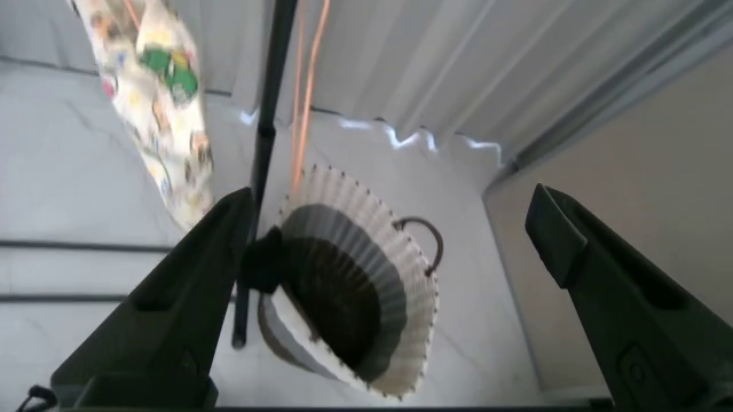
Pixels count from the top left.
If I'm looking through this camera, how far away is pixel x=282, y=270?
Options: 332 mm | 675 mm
675 mm
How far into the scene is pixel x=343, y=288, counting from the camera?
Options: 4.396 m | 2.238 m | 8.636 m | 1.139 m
1.139 m
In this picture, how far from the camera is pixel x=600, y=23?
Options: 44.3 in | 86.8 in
44.3 in
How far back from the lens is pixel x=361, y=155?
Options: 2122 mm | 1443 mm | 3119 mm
1443 mm
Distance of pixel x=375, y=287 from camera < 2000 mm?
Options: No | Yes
Yes
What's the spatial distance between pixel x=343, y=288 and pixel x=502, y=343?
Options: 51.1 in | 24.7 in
24.7 in
